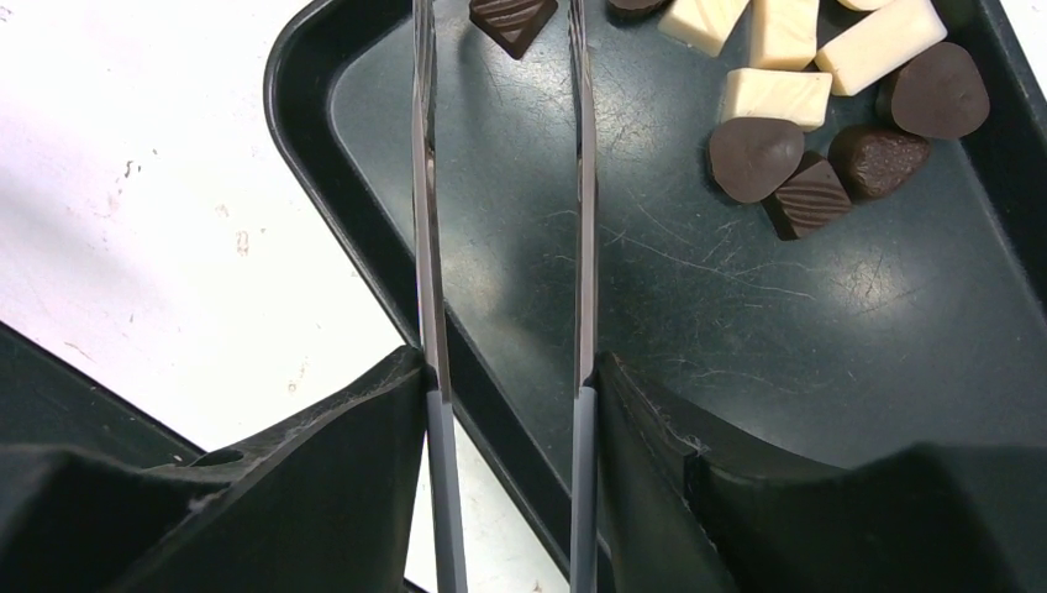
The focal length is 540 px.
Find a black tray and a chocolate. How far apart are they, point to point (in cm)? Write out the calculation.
Black tray: pixel (852, 339), depth ≈ 22.4 cm
Chocolate: pixel (932, 99), depth ≈ 18.8 cm
Difference across the image ≈ 8.8 cm
Depth difference = 22.4 - 18.8 = 3.6 cm
Straight-line distance = sqrt(difference across the image^2 + depth difference^2) = sqrt(8.8^2 + 3.6^2) = 9.5 cm
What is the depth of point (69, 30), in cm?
23.4
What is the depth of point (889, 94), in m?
0.191
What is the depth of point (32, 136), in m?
0.246
